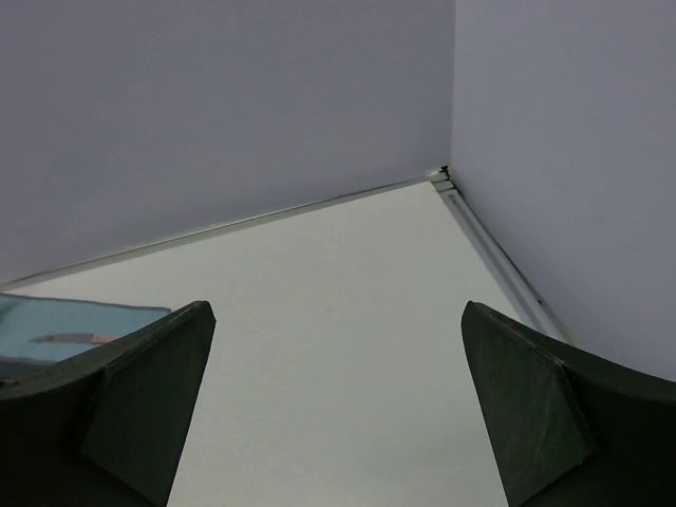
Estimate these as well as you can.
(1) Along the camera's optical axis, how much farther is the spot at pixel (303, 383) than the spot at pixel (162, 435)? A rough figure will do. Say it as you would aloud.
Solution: forty-two centimetres
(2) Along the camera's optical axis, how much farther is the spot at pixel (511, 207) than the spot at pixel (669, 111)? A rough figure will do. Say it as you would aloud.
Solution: twenty-nine centimetres
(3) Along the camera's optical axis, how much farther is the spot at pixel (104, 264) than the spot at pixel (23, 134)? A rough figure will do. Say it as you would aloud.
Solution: fifteen centimetres
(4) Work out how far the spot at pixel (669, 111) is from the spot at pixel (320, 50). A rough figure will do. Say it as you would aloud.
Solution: forty-five centimetres
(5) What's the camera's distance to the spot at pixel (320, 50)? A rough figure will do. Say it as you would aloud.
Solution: sixty-two centimetres
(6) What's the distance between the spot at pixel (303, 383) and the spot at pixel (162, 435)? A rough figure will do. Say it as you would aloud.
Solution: forty-four centimetres
